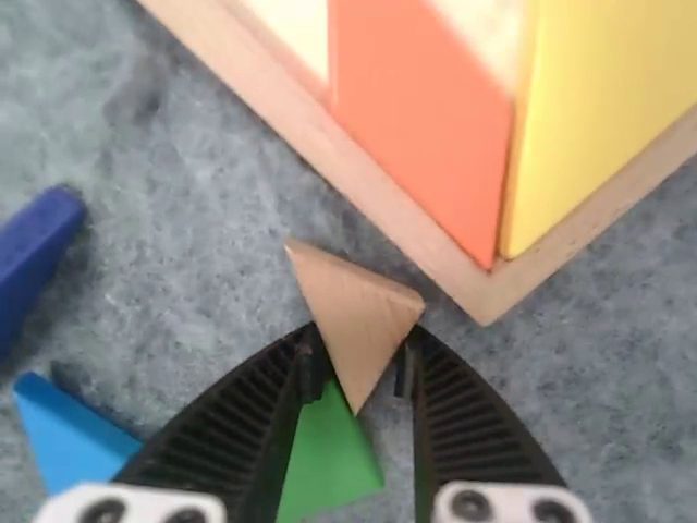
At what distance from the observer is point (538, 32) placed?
94 mm

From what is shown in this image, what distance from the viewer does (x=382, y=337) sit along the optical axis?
0.366ft

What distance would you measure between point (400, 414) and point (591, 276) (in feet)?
0.194

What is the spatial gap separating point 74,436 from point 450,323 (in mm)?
94

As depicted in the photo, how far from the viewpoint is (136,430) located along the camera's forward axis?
128 millimetres

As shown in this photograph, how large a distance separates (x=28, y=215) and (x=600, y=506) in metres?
0.168

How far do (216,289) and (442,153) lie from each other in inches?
2.35

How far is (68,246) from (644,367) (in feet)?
0.475

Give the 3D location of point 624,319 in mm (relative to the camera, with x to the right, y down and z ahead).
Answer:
(71, 16, 125)

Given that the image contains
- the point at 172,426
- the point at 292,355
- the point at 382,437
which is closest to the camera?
the point at 172,426

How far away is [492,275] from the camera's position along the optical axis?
0.368 ft

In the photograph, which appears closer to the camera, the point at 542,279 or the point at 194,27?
the point at 194,27

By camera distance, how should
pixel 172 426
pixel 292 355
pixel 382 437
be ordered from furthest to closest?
1. pixel 382 437
2. pixel 292 355
3. pixel 172 426

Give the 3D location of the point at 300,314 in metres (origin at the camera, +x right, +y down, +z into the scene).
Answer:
(-0.011, 0.014, 0.119)

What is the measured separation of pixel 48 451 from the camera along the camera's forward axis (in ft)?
0.388

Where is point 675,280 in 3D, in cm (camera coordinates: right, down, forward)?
(8.2, 0.6, 12.2)

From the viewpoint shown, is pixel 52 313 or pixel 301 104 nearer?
pixel 301 104

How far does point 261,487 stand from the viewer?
0.086 m

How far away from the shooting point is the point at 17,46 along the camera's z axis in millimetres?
97

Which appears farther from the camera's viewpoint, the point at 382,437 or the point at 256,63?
the point at 382,437

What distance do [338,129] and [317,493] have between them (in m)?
0.095

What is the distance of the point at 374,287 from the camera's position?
0.107 meters

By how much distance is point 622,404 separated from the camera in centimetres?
13.4
